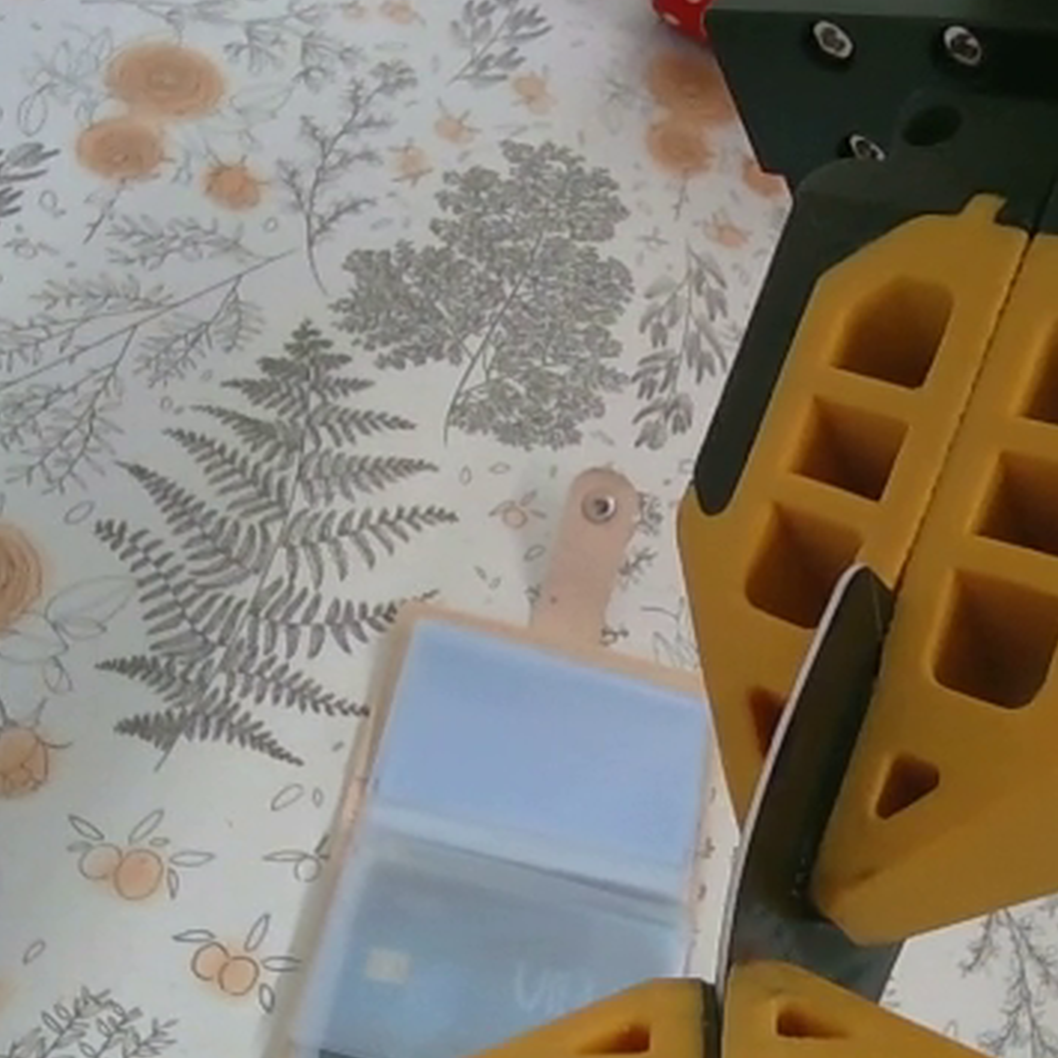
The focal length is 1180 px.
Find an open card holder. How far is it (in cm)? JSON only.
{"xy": [508, 779], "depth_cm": 33.5}
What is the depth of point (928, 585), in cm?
10.2
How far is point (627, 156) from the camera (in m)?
0.493
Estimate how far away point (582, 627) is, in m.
0.373
